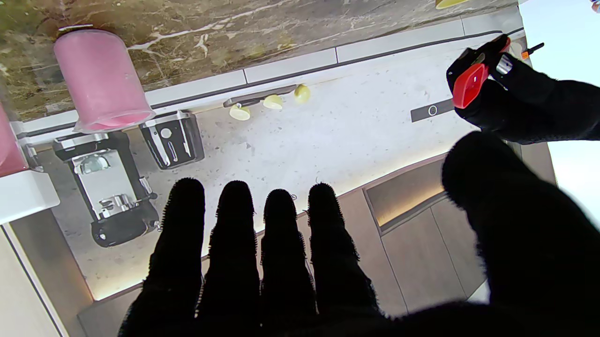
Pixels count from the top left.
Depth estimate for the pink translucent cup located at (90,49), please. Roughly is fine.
22 centimeters
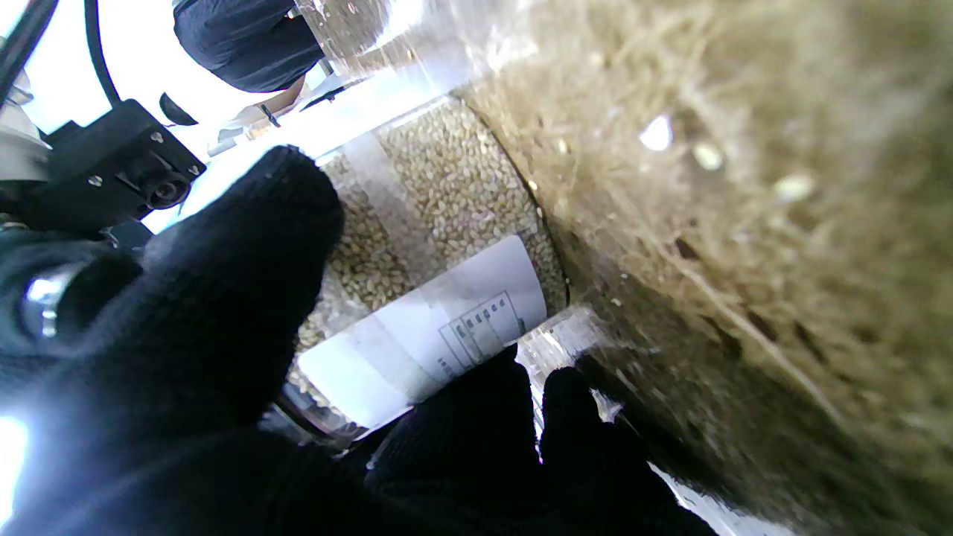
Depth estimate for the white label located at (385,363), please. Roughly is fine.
10 centimeters
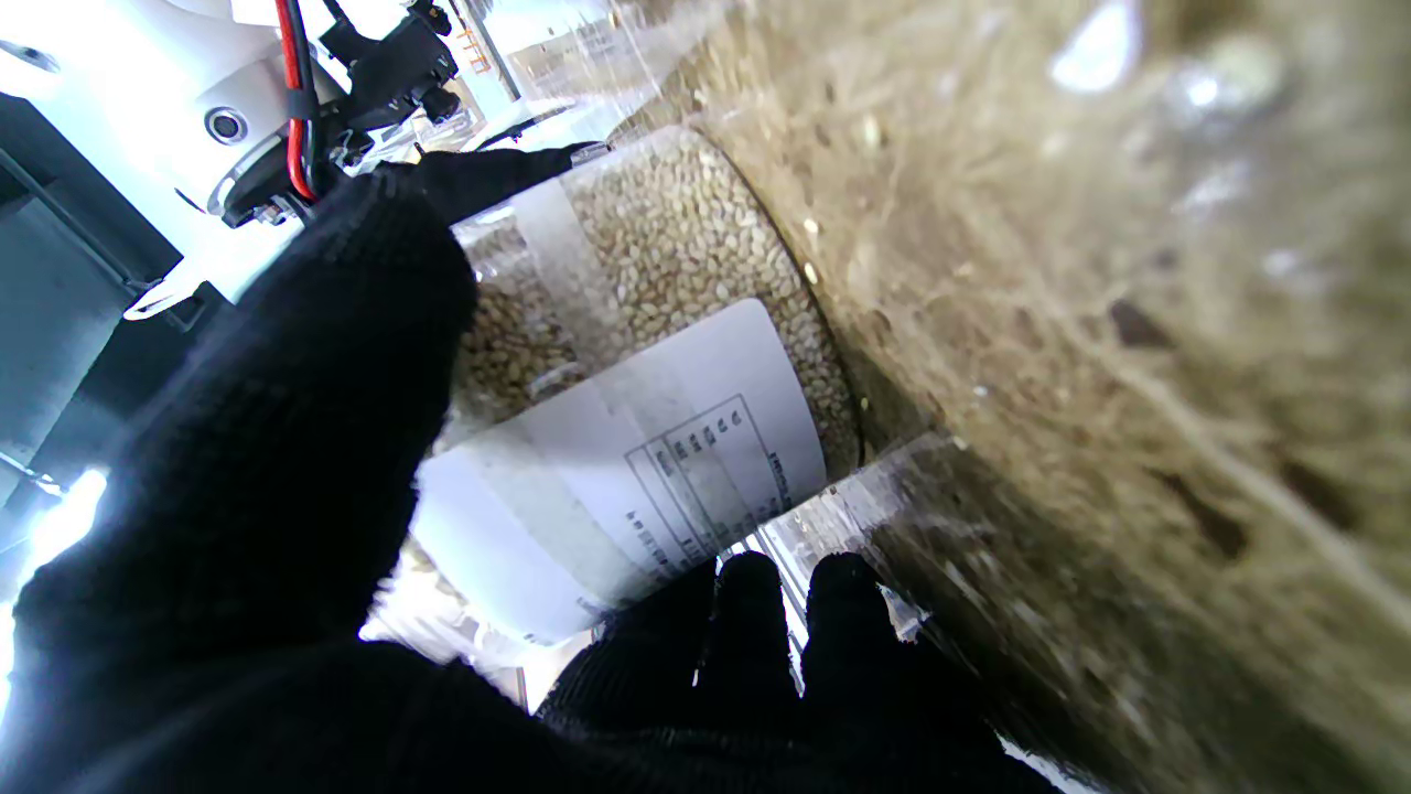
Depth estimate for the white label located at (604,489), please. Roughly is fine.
9 centimeters
